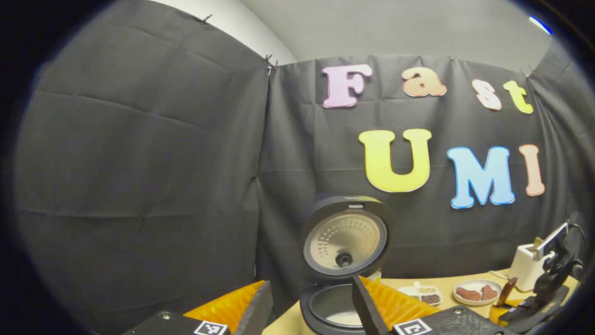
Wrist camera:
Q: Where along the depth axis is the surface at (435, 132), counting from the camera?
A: around 84.0 centimetres
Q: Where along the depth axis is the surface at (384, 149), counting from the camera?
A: around 92.1 centimetres
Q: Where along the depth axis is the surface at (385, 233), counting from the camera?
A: around 45.2 centimetres
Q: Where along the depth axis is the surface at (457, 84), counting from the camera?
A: around 83.3 centimetres
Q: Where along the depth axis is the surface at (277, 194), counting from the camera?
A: around 104.4 centimetres
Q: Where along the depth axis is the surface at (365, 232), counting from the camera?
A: around 47.0 centimetres
